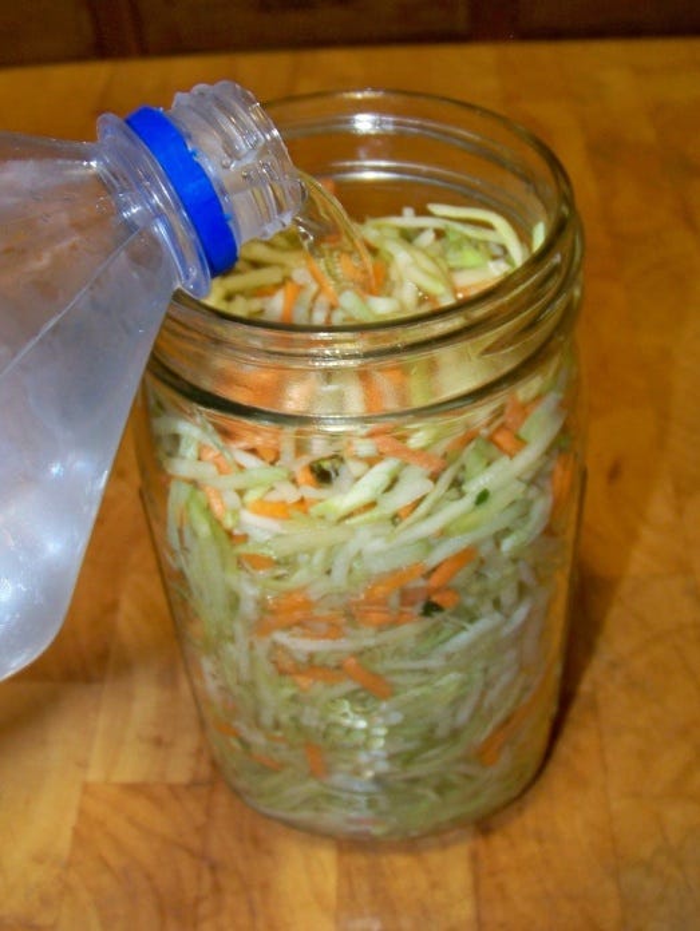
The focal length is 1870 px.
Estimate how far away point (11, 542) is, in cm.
39.2
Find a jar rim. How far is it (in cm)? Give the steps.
Pixel: (414, 324)
Endpoints: (181, 324), (562, 167)
Span in pixels = √((562 - 181)² + (324 - 167)²) = 412 px
Real span ≈ 8.5 cm
Depth = focal length · real span / span in pixels = 1870 · 8.5 / 412 = 38.6 cm
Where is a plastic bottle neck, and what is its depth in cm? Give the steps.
Pixel: (201, 175)
Endpoints: (107, 114), (279, 229)
Span in pixels = √((279 - 107)² + (229 - 114)²) = 207 px
Real span ≈ 4.1 cm
Depth = focal length · real span / span in pixels = 1870 · 4.1 / 207 = 37.0 cm
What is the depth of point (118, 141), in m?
0.371
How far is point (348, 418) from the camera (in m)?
0.389
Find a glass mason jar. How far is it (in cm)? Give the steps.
Pixel: (380, 498)
Endpoints: (343, 835), (423, 96)
Span in pixels = √((423 - 343)² + (835 - 96)²) = 743 px
Real span ≈ 16.5 cm
Depth = focal length · real span / span in pixels = 1870 · 16.5 / 743 = 41.5 cm
